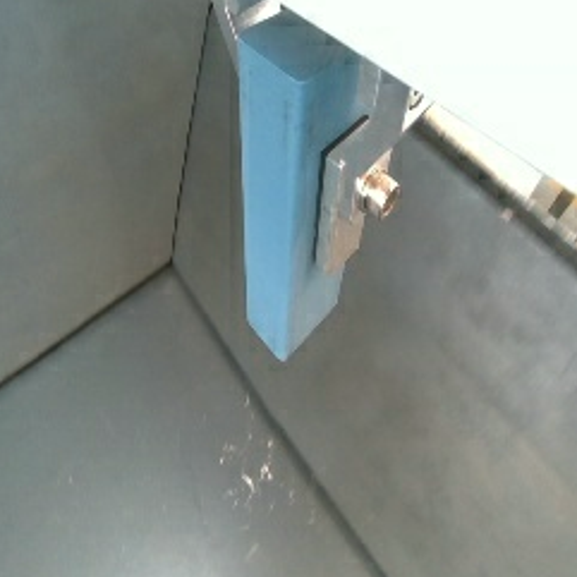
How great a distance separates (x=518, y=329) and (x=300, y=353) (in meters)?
0.153

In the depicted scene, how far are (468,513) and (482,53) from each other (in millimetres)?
247

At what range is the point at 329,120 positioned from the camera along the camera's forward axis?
0.374 feet

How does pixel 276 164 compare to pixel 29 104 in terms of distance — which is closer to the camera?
pixel 276 164

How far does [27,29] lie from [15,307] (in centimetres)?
16.4

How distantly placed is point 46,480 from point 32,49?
251mm

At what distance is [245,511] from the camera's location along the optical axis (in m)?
0.284

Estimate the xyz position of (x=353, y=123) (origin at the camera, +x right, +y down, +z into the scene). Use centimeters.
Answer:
(2.1, -4.0, 12.1)

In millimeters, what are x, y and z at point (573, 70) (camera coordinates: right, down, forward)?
(44, -25, 58)

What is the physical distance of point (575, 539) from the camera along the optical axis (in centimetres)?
22.3

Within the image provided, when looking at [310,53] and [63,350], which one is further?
[63,350]

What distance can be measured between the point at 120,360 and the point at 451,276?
0.274 metres

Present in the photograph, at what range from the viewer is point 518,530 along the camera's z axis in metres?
0.235

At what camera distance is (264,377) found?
31.8cm

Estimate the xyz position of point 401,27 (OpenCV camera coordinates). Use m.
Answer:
(0.021, -0.037, 0.071)

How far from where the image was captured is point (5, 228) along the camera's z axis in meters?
0.290

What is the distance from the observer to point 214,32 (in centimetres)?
36.7

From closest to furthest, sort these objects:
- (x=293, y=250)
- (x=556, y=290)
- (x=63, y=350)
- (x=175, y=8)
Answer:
(x=293, y=250) < (x=556, y=290) < (x=63, y=350) < (x=175, y=8)

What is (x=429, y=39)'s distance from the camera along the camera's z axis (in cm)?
6.9

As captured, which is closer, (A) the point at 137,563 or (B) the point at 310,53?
(B) the point at 310,53

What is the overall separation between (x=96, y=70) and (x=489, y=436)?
372mm

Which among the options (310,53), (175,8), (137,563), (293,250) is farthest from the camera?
(175,8)

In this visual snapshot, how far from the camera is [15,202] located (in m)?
0.292
